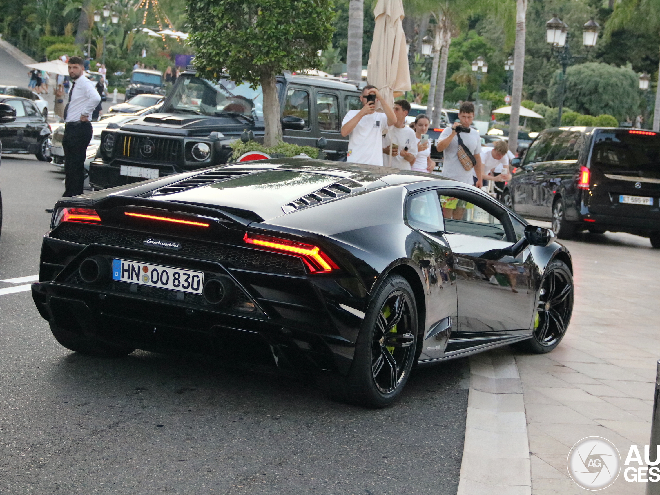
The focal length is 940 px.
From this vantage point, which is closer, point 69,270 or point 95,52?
point 69,270

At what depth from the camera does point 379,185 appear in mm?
5402

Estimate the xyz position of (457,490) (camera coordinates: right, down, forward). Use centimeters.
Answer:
(54, 103, 399)

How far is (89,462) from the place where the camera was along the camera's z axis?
388cm

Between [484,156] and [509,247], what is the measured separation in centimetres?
803

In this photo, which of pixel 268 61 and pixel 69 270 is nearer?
pixel 69 270

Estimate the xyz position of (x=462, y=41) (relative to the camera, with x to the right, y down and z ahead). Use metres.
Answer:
(10.61, -16.48, 75.36)

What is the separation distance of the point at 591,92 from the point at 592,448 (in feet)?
192

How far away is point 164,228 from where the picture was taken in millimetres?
4696

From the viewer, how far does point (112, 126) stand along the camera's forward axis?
48.1 ft

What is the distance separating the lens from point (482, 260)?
19.4ft

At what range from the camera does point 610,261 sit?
45.1ft

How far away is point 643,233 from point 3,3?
72137 mm

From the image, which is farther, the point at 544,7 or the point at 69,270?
the point at 544,7

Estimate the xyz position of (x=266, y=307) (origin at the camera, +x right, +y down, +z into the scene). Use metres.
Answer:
(-0.30, 0.29, 4.50)

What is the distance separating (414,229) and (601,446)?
4.94 ft

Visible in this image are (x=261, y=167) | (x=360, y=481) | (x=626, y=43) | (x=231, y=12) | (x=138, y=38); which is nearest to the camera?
(x=360, y=481)

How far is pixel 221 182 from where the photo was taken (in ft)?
17.6

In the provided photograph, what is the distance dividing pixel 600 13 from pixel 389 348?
215ft

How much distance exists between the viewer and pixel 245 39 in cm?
1336

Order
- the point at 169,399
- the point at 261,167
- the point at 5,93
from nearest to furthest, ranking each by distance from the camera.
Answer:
1. the point at 169,399
2. the point at 261,167
3. the point at 5,93

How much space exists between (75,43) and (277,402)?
232 feet

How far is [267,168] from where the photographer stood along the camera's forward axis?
5887 mm
